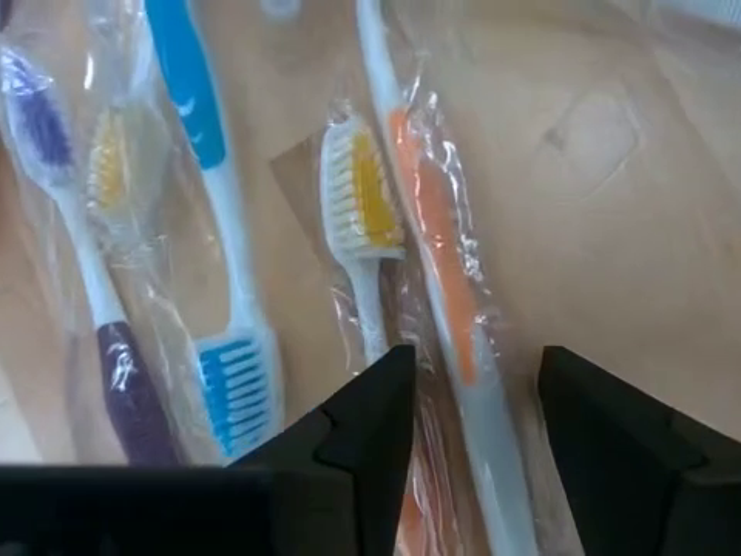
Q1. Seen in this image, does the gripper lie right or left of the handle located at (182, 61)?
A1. Right.

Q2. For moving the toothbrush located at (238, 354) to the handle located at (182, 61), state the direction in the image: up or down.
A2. Up.

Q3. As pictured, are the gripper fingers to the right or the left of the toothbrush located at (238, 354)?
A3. Right.

